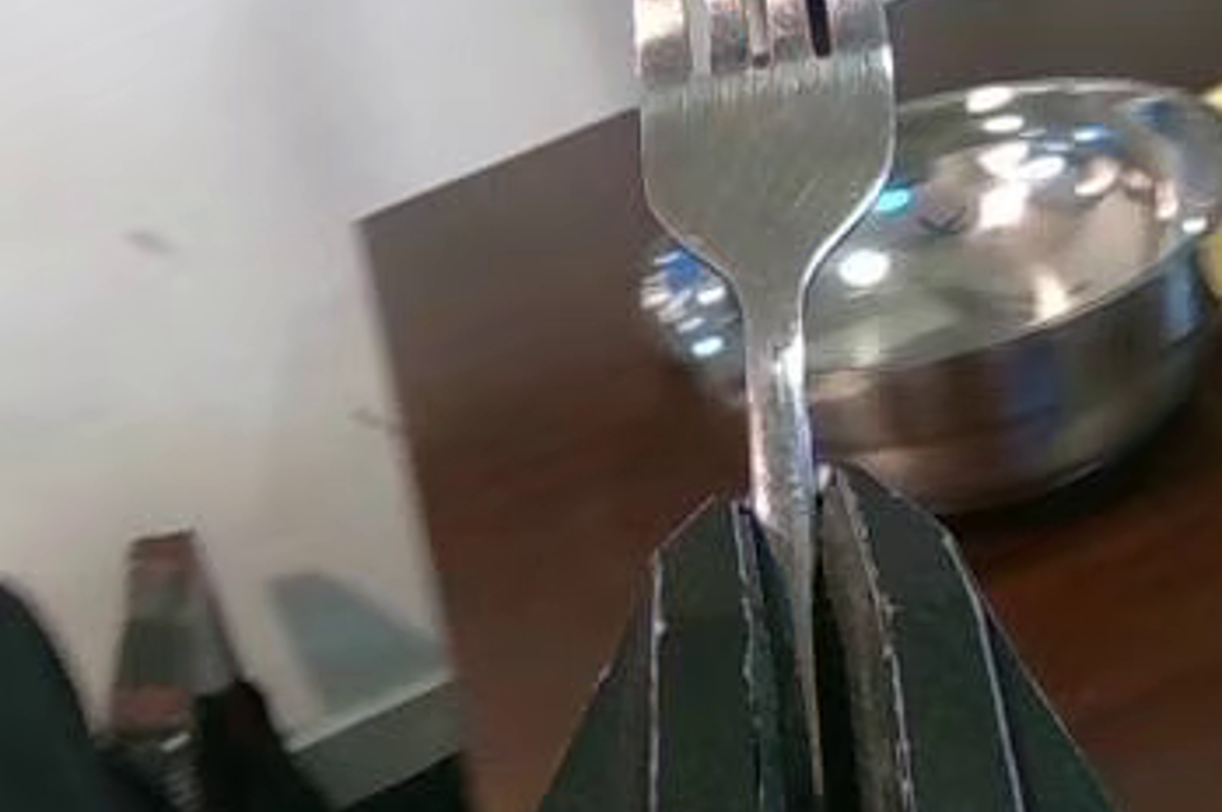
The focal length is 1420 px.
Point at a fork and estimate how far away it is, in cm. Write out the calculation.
Pixel: (768, 117)
Opposite edges: (647, 191), (885, 176)
Apparent span = √((885 - 647)² + (191 - 176)²) = 238 px
Real span ≈ 2.1 cm
Distance from the camera = focal length × real span / apparent span = 1420 × 2.1 / 238 = 12.5 cm
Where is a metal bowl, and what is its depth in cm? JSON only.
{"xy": [999, 390], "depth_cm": 30.4}
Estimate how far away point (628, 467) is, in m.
0.430
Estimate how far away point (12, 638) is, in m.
0.819
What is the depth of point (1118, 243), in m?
0.364
